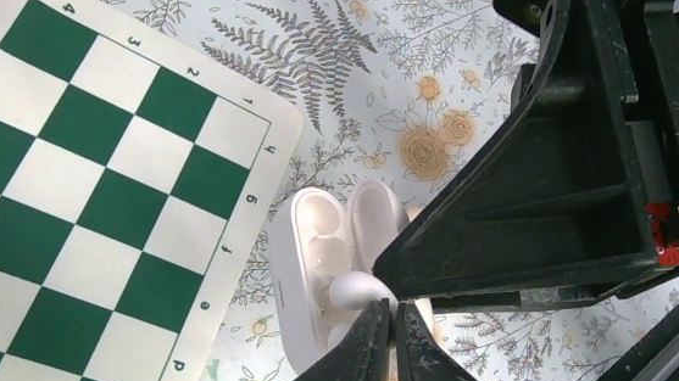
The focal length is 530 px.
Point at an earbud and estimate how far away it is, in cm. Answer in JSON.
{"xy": [355, 289], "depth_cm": 15.7}
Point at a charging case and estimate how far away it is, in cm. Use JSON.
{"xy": [317, 256], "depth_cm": 17.2}
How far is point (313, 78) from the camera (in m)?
0.372
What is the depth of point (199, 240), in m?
0.317
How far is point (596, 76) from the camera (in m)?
0.163
